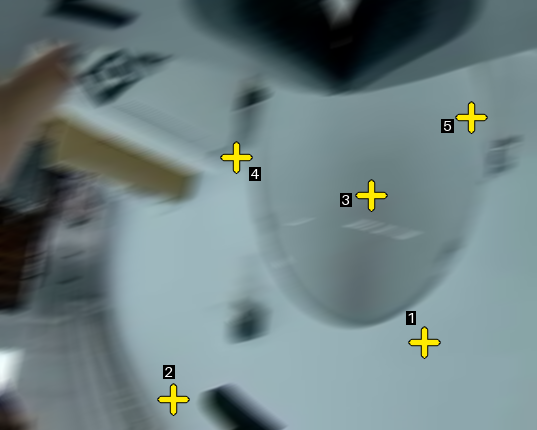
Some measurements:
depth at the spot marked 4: 127.5 centimeters
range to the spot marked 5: 18.9 centimeters
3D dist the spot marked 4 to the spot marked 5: 117.2 centimeters
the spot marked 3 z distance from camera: 29.0 centimeters
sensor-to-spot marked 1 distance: 45.6 centimeters
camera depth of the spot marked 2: 144.9 centimeters
